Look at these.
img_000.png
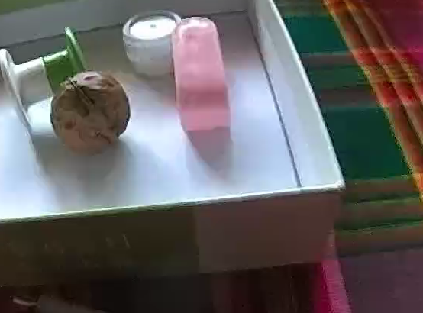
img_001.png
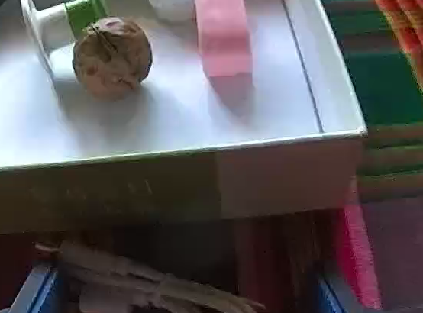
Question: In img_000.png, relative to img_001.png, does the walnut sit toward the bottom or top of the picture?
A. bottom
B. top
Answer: A

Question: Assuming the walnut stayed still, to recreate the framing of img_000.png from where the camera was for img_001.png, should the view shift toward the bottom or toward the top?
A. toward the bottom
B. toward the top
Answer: B

